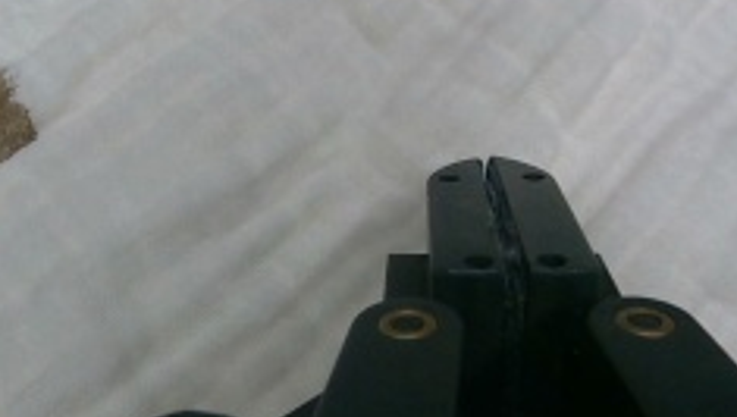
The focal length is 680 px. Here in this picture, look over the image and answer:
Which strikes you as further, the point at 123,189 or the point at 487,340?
the point at 123,189

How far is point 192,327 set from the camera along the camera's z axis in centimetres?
10.6

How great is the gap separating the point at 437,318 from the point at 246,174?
0.166ft

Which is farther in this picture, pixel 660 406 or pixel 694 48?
pixel 694 48

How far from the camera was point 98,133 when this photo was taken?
0.376ft

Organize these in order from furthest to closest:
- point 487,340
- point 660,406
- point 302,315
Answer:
1. point 302,315
2. point 487,340
3. point 660,406

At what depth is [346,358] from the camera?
0.228 ft

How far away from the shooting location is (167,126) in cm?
11.5

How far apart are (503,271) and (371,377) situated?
2.2cm

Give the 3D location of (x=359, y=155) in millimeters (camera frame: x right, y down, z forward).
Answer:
(-1, -9, 115)

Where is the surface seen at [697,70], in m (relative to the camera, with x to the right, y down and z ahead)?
(0.062, -0.026, 0.124)

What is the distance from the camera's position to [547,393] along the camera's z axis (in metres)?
0.080

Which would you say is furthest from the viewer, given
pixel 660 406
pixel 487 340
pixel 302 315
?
pixel 302 315

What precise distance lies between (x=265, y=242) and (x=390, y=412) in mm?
53

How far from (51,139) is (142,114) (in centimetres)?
1.4

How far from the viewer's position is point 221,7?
123 mm

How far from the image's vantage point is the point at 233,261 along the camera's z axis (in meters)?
0.109

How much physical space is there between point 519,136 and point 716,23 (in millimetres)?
48

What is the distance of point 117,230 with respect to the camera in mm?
110

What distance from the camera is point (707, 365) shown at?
0.210ft

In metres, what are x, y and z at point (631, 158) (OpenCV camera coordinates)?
(0.047, -0.009, 0.117)

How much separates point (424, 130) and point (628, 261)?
1.63 inches

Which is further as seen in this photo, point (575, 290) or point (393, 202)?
point (393, 202)
